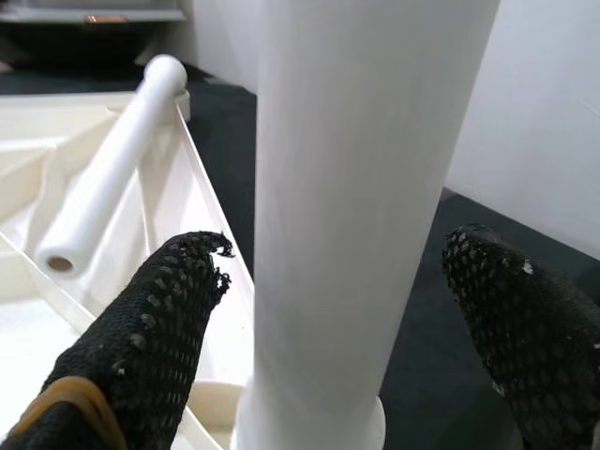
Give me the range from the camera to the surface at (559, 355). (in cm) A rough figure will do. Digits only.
6
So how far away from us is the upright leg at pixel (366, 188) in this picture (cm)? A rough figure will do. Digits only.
7
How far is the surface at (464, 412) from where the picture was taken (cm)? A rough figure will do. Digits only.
18
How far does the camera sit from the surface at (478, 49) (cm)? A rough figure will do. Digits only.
6
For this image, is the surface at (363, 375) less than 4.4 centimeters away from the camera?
No
